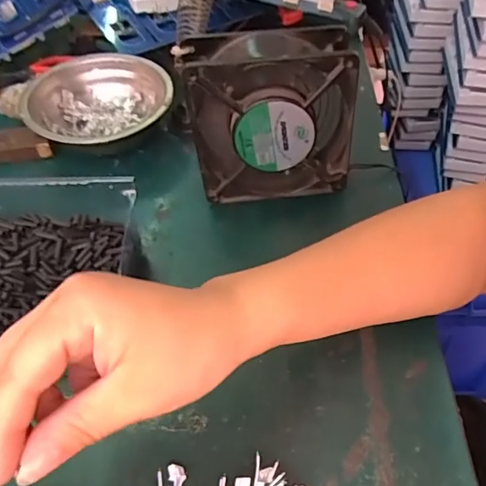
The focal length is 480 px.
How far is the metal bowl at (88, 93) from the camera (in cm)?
44.0
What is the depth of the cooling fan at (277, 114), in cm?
37.0
